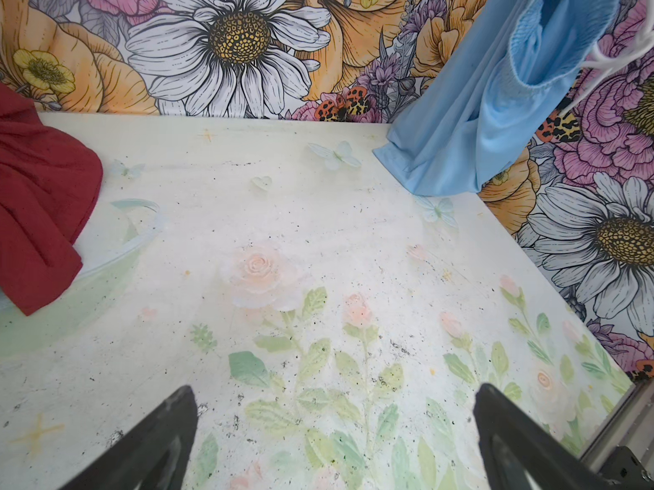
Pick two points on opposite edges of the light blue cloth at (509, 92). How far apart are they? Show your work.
Physical size ≈ 19.2 cm
Endpoints: (455, 51), (544, 119)
Size in pixels = sqrt((544 - 455)^2 + (119 - 51)^2) = 112 px
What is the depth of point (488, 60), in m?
0.471
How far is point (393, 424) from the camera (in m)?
0.335
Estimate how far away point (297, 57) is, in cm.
55.3
